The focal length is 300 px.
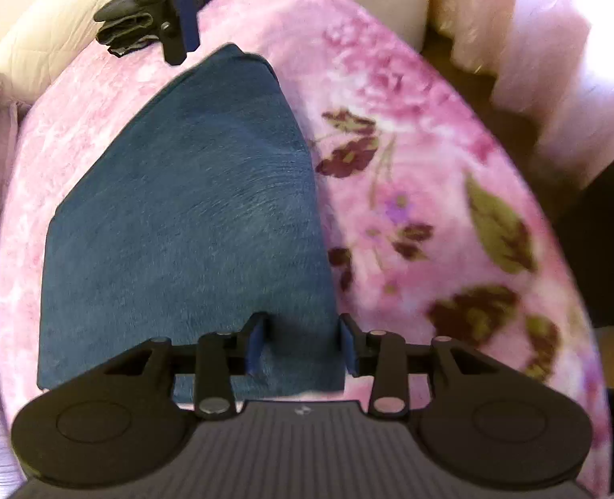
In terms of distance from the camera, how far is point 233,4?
0.342 meters

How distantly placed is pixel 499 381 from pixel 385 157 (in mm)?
181

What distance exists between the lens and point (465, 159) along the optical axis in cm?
19.3

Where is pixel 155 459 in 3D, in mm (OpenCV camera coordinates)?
(-28, 39, 40)

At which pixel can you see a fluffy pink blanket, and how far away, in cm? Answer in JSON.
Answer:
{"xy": [427, 192], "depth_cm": 19.4}

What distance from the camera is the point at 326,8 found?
281mm

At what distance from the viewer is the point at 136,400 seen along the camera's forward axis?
0.183 feet

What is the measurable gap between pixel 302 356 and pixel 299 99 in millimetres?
212

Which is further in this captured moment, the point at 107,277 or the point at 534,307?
the point at 107,277

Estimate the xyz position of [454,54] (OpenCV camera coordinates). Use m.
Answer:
(0.492, -0.657, 0.759)

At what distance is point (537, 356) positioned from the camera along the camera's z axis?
0.144m

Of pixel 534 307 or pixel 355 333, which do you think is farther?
pixel 534 307

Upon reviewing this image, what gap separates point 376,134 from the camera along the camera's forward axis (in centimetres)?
21.6

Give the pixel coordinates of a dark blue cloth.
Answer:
(196, 232)

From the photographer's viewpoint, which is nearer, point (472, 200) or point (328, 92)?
point (472, 200)

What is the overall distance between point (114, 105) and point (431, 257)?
0.483 m

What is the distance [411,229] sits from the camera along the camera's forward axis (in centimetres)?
19.0

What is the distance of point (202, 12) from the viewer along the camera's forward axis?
36.1 centimetres

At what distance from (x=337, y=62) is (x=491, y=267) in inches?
8.89
